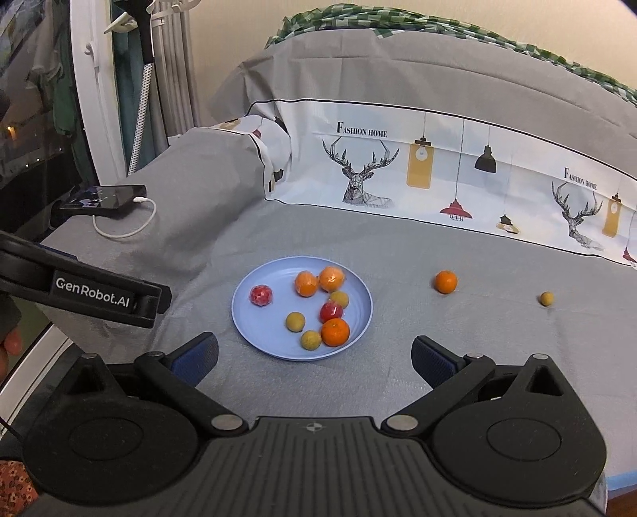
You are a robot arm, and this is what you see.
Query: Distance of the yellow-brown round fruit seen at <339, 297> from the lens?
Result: approximately 16.8 inches
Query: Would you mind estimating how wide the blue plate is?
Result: approximately 7.8 inches
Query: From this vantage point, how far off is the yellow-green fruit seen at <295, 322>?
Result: approximately 15.5 inches
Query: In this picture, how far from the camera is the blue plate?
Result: approximately 15.9 inches
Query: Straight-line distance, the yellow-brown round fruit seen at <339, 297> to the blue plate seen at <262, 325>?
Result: approximately 4.6 inches
